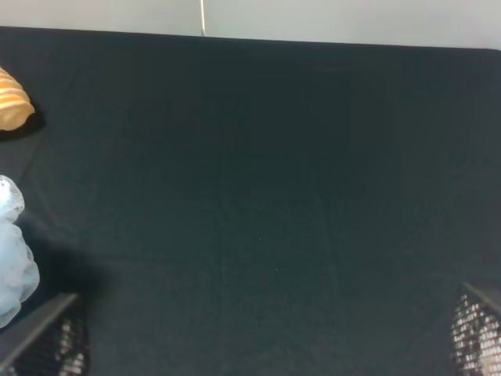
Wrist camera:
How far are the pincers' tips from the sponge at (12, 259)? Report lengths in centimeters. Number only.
28.2

